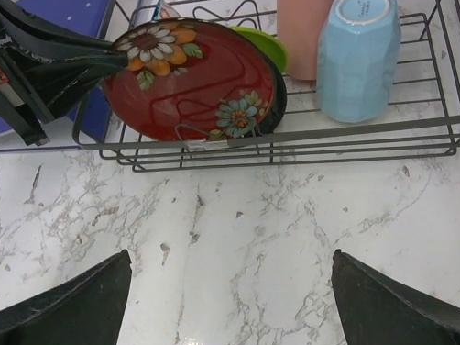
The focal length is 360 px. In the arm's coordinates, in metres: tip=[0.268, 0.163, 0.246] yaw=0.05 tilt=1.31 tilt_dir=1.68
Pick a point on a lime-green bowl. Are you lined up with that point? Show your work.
Lime-green bowl: at (266, 41)
Spot straight below the gripper: (284, 330)
Error right in the image ~ 0.011 m (measured in the arm's xy plane; from this camera angle, the point appears left of the landing spot)
Error up in the image ~ 0.271 m
Image right, in the arm's axes = (cos(yaw), sin(yaw)) = (cos(0.05), sin(0.05)) = (0.999, 0.050)
Image up, in the arm's axes = (-sin(yaw), cos(yaw)) = (-0.050, 0.999)
Move = error right * image right + error up * image up = 0.011 * (0.999, 0.050) + 0.271 * (-0.050, 0.999) = (-0.003, 0.271) m
New position = tip + move = (0.268, 0.163) + (-0.003, 0.271) = (0.265, 0.434) m
Length of the move = sqrt((-0.003)**2 + 0.271**2) = 0.271 m
Lined up (within 0.02 m)? 0.271 >= 0.02, so no
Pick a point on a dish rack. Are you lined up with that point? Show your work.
Dish rack: at (457, 83)
Spot straight below the gripper: (284, 330)
Error right in the image ~ 0.215 m
Error up in the image ~ 0.257 m
Image right, in the arm's axes = (cos(yaw), sin(yaw)) = (cos(0.05), sin(0.05)) = (0.999, 0.050)
Image up, in the arm's axes = (-sin(yaw), cos(yaw)) = (-0.050, 0.999)
Move = error right * image right + error up * image up = 0.215 * (0.999, 0.050) + 0.257 * (-0.050, 0.999) = (0.202, 0.267) m
New position = tip + move = (0.268, 0.163) + (0.202, 0.267) = (0.470, 0.430) m
Length of the move = sqrt(0.202**2 + 0.267**2) = 0.335 m
Lined up (within 0.02 m)? 0.335 >= 0.02, so no
